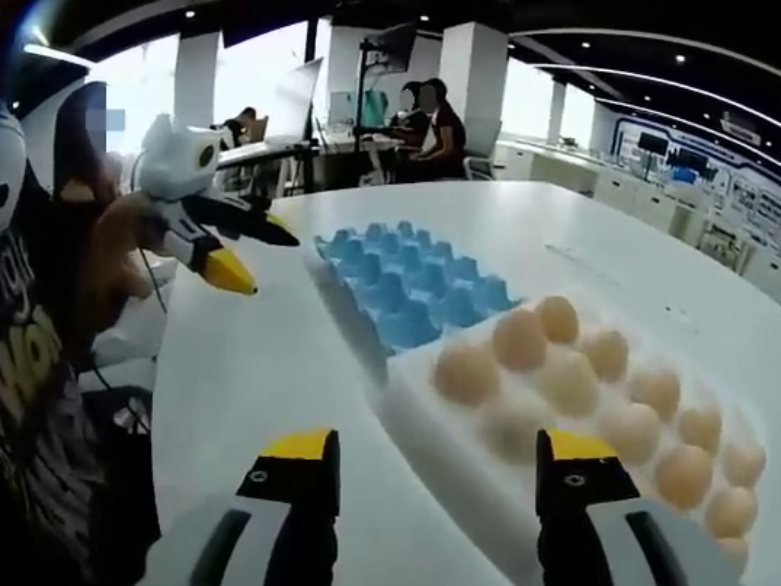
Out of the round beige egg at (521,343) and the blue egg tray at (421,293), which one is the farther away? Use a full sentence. Between the round beige egg at (521,343) and the blue egg tray at (421,293), the more distant from the lens is the blue egg tray.
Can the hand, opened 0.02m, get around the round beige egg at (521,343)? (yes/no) No
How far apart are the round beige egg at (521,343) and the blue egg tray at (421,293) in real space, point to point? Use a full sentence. The direct distance between the round beige egg at (521,343) and the blue egg tray at (421,293) works out to 10cm.
